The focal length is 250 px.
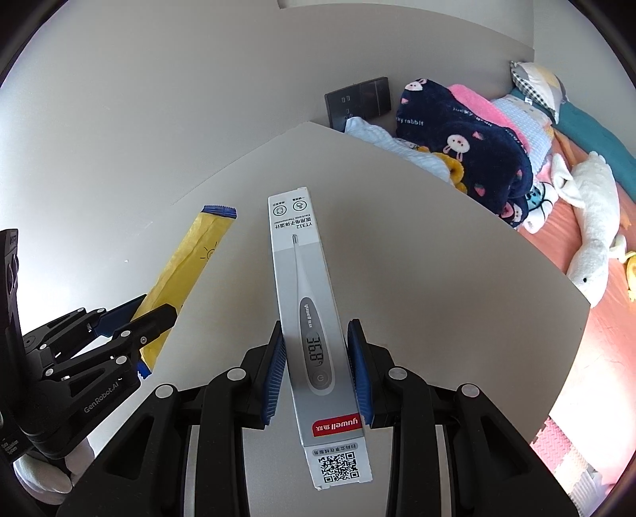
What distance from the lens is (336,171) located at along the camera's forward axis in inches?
11.16

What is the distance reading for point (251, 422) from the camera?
0.210ft

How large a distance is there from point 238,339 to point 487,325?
8.15 inches

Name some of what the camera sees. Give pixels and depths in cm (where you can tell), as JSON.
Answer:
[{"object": "dark wall socket panel", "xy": [357, 99], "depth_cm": 39.3}, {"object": "navy rabbit blanket", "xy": [465, 146], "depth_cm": 32.5}, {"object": "white plush toy", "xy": [592, 230]}]

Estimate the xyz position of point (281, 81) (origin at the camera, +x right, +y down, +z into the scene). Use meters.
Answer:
(-0.057, -0.291, 0.297)

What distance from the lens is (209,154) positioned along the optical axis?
1.026 ft

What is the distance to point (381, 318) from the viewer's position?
0.18m

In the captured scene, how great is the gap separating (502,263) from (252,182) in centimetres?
30.9

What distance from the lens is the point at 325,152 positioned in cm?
31.2

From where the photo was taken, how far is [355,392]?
3.67 inches

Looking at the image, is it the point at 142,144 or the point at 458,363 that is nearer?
the point at 458,363

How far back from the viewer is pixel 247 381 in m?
0.07

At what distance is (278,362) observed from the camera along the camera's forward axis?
9.3 cm

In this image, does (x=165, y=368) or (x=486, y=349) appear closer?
(x=486, y=349)

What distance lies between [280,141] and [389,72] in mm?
311

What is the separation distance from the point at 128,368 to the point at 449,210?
0.944 feet

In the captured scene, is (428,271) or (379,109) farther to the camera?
(379,109)

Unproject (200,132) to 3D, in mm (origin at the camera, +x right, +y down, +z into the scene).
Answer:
(-169, -194, 282)
